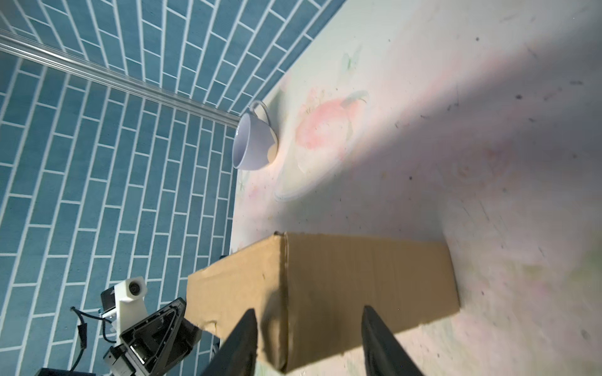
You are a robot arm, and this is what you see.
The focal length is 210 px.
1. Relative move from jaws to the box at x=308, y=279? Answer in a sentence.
Relative to the jaws and in their own frame, the box at x=308, y=279 is 1 mm right, 13 mm up and 7 mm forward.
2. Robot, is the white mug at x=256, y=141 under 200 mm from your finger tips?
No
